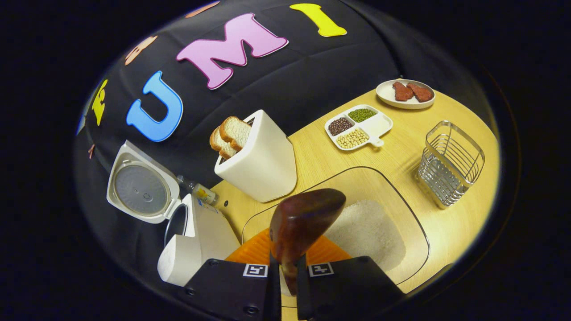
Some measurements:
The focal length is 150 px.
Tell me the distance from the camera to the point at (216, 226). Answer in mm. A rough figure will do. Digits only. 262
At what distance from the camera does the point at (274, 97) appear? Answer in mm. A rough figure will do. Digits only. 490
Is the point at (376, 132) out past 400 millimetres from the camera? No
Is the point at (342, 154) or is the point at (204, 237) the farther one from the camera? point at (342, 154)
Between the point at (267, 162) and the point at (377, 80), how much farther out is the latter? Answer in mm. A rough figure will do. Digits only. 217
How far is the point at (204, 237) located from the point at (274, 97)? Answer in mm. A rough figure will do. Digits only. 533
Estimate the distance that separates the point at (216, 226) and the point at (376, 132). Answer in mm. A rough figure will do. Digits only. 426
